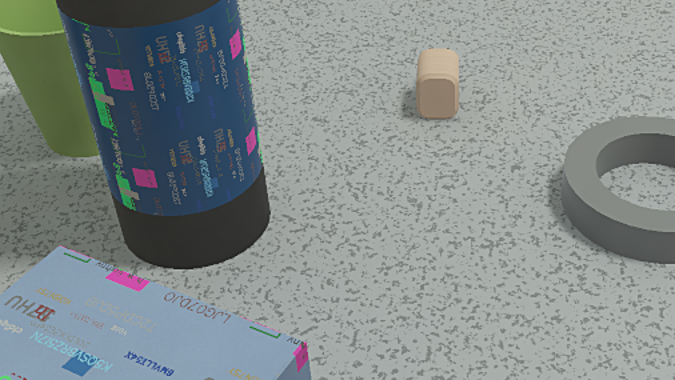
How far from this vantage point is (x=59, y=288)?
30.6cm

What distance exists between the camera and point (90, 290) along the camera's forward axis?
304mm

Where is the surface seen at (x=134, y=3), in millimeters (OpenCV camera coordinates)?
(-93, -86, 448)

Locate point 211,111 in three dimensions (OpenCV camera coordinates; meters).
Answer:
(-0.064, -0.040, 0.496)

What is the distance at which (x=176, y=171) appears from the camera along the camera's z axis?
1.669 feet

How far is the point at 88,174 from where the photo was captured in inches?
24.82

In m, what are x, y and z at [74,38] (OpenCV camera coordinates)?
(-0.127, -0.074, 0.475)

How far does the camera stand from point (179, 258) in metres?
0.547

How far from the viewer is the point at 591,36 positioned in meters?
0.726

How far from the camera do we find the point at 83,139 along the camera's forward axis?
634 mm

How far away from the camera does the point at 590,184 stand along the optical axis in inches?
21.54

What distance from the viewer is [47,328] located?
0.293 metres
